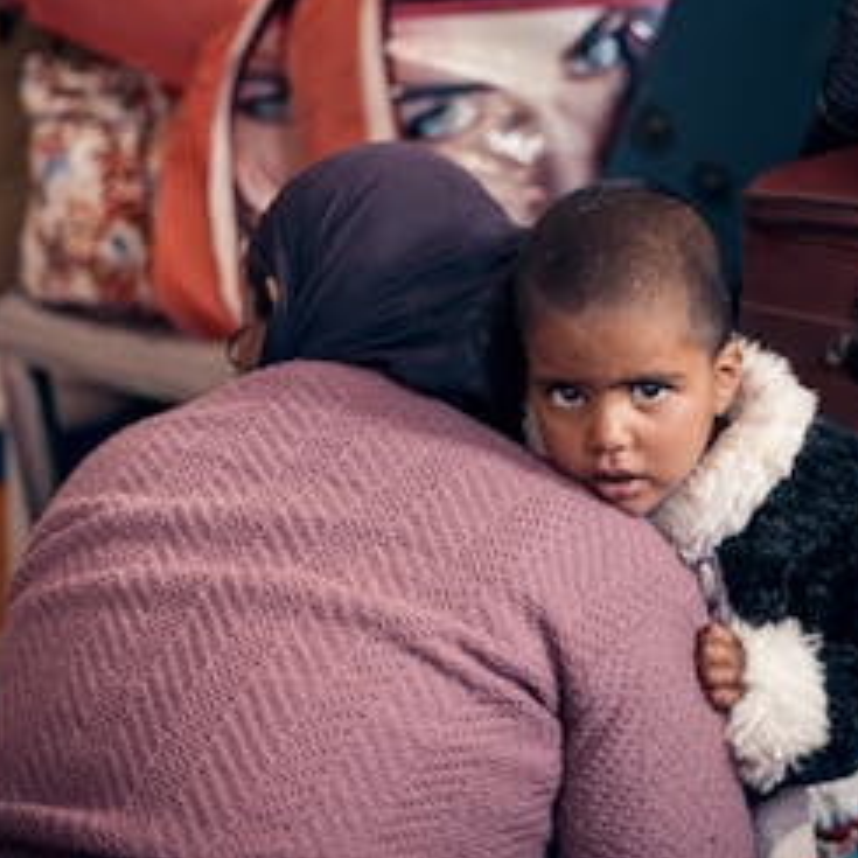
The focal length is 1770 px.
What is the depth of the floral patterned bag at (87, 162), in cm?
235.9
